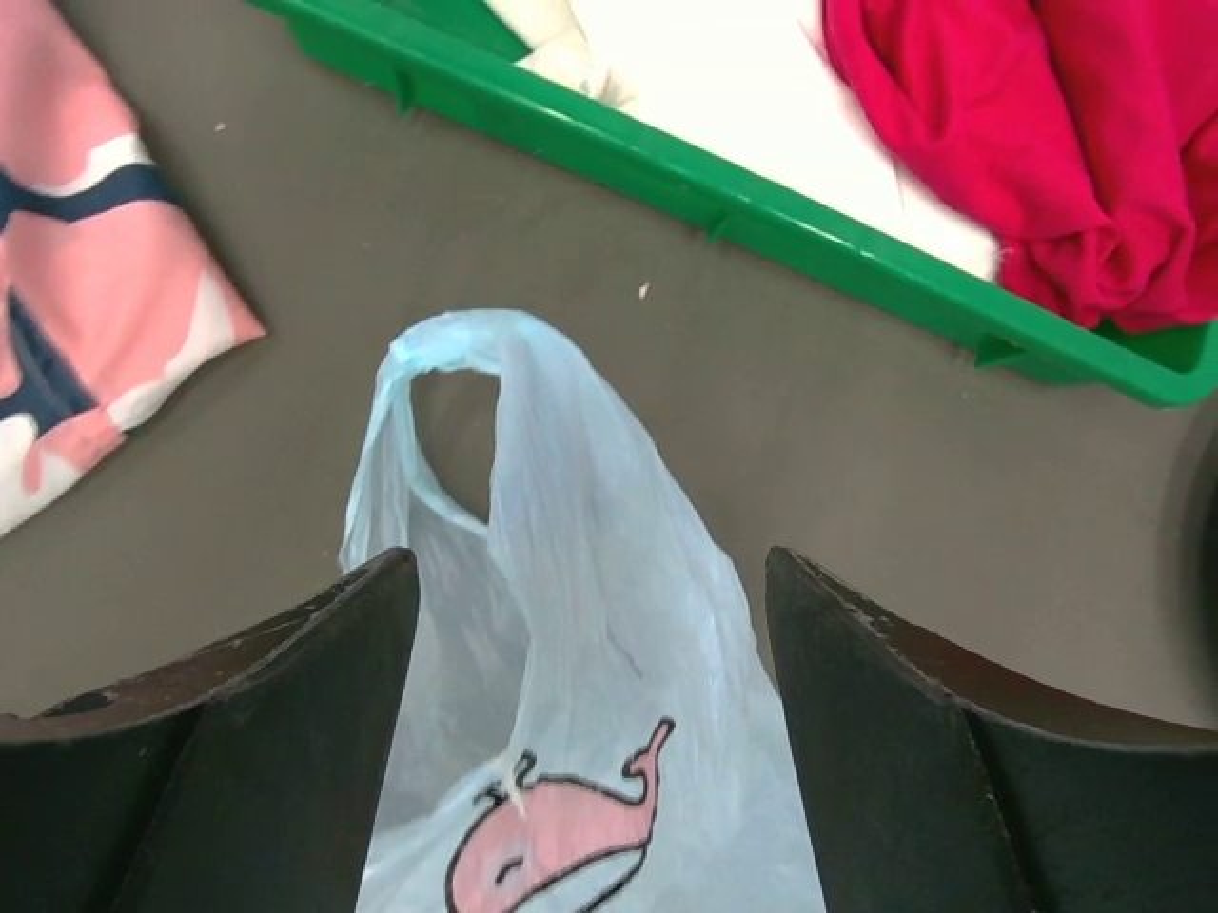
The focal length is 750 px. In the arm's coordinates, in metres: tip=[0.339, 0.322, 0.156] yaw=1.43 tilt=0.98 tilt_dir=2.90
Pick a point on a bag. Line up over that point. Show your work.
Bag: pixel (590, 759)
Going straight down, the gripper lands at: (567, 558)
Gap right in the picture ≈ 0.006 m
Gap up in the picture ≈ -0.050 m
Picture right, in the arm's axes = (cos(yaw), sin(yaw)) = (cos(1.43), sin(1.43)) = (0.140, 0.990)
Picture up, in the arm's axes = (-sin(yaw), cos(yaw)) = (-0.990, 0.140)
Move = gap right * picture right + gap up * picture up = 0.006 * (0.140, 0.990) + (-0.050) * (-0.990, 0.140) = (0.050, -0.001) m
Target = tip + move = (0.339, 0.322) + (0.050, -0.001) = (0.389, 0.321) m
Distance to move = sqrt(0.050^2 + (-0.001)^2) = 0.050 m
Lined up before moving (within 0.02 m)? 0.050 >= 0.02, so no
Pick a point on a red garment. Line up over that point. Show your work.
Red garment: pixel (1059, 118)
Going straight down, the gripper lands at: (567, 558)
Gap right in the picture ≈ 0.175 m
Gap up in the picture ≈ 0.153 m
Picture right, in the arm's axes = (cos(yaw), sin(yaw)) = (cos(1.43), sin(1.43)) = (0.140, 0.990)
Picture up, in the arm's axes = (-sin(yaw), cos(yaw)) = (-0.990, 0.140)
Move = gap right * picture right + gap up * picture up = 0.175 * (0.140, 0.990) + 0.153 * (-0.990, 0.140) = (-0.127, 0.195) m
Target = tip + move = (0.339, 0.322) + (-0.127, 0.195) = (0.212, 0.517) m
Distance to move = sqrt((-0.127)^2 + 0.195^2) = 0.233 m
Lined up before moving (within 0.02 m)? 0.233 >= 0.02, so no
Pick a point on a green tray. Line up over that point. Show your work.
Green tray: pixel (442, 56)
Going straight down, the gripper lands at: (567, 558)
Gap right in the picture ≈ -0.037 m
Gap up in the picture ≈ 0.151 m
Picture right, in the arm's axes = (cos(yaw), sin(yaw)) = (cos(1.43), sin(1.43)) = (0.140, 0.990)
Picture up, in the arm's axes = (-sin(yaw), cos(yaw)) = (-0.990, 0.140)
Move = gap right * picture right + gap up * picture up = -0.037 * (0.140, 0.990) + 0.151 * (-0.990, 0.140) = (-0.155, -0.015) m
Target = tip + move = (0.339, 0.322) + (-0.155, -0.015) = (0.184, 0.307) m
Distance to move = sqrt((-0.155)^2 + (-0.015)^2) = 0.156 m
Lined up before moving (within 0.02 m)? 0.156 >= 0.02, so no
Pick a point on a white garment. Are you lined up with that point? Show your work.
White garment: pixel (733, 77)
Going straight down, the gripper lands at: (567, 558)
Gap right in the picture ≈ 0.065 m
Gap up in the picture ≈ 0.173 m
Picture right, in the arm's axes = (cos(yaw), sin(yaw)) = (cos(1.43), sin(1.43)) = (0.140, 0.990)
Picture up, in the arm's axes = (-sin(yaw), cos(yaw)) = (-0.990, 0.140)
Move = gap right * picture right + gap up * picture up = 0.065 * (0.140, 0.990) + 0.173 * (-0.990, 0.140) = (-0.162, 0.089) m
Target = tip + move = (0.339, 0.322) + (-0.162, 0.089) = (0.177, 0.411) m
Distance to move = sqrt((-0.162)^2 + 0.089^2) = 0.185 m
Lined up (within 0.02 m)? 0.185 >= 0.02, so no
